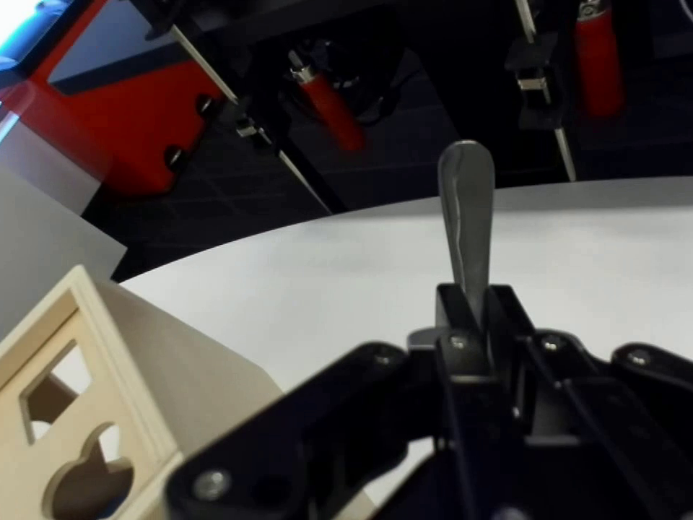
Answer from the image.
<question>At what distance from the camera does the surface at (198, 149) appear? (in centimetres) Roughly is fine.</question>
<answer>approximately 207 centimetres</answer>
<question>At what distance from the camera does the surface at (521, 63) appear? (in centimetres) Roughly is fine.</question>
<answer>approximately 24 centimetres</answer>
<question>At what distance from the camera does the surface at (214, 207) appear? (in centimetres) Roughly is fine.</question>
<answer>approximately 180 centimetres</answer>
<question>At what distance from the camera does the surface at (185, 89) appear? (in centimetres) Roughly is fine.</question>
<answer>approximately 204 centimetres</answer>
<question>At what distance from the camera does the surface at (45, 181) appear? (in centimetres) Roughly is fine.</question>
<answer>approximately 192 centimetres</answer>
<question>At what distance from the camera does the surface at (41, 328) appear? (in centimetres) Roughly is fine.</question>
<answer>approximately 25 centimetres</answer>
